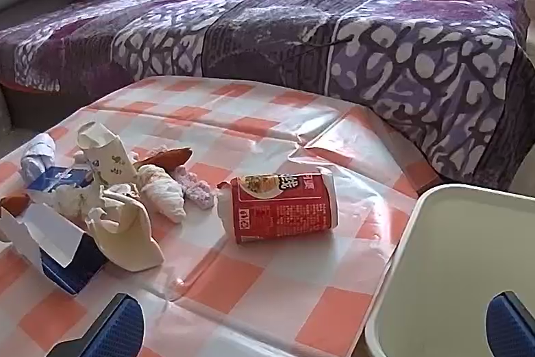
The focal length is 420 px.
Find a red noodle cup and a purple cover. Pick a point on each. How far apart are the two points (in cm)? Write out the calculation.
Red noodle cup: pixel (273, 205), depth ≈ 34.8 cm
Purple cover: pixel (421, 42), depth ≈ 59.1 cm
Difference in the image plane ≈ 29.6 cm
Depth difference = 59.1 − 34.8 = 24.3 cm
Distance = √(difference in the image plane² + depth difference²) = √(29.6² + 24.3²) = 38.3 cm
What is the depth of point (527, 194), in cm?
81.0
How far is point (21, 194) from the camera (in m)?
0.461
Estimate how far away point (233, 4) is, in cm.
81.6
